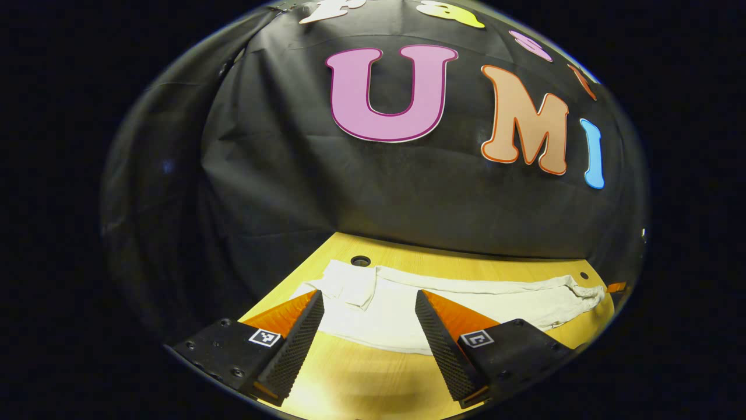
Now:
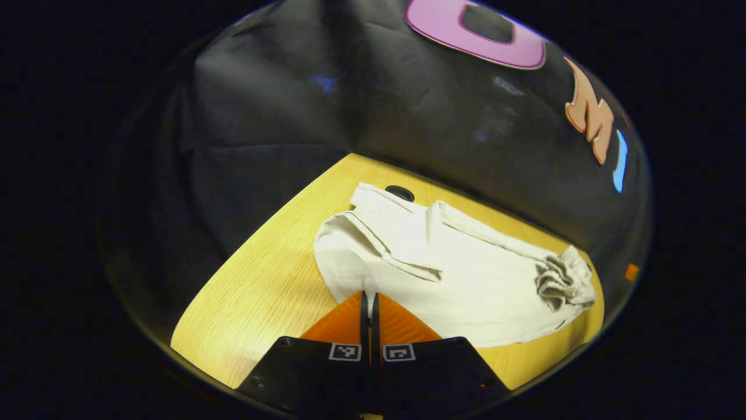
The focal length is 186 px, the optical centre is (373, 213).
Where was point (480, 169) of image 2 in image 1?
[424, 230]
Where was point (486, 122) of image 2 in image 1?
[414, 196]
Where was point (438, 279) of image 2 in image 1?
[367, 311]
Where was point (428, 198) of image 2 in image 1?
[382, 261]
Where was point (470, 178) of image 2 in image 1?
[419, 239]
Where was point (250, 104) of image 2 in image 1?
[261, 208]
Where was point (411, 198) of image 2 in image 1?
[368, 263]
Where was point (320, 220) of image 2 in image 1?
[309, 282]
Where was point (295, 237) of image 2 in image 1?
[295, 290]
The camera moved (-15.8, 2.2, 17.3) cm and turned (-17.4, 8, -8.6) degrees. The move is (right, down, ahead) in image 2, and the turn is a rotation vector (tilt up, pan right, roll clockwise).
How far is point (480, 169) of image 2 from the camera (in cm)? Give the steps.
Same point in image 1: (424, 230)
Lens distortion: too large to triangulate
Depth by eye ~ 34.4 cm
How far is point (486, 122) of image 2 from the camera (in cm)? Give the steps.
Same point in image 1: (414, 196)
Lens distortion: too large to triangulate
Depth by eye ~ 26.7 cm
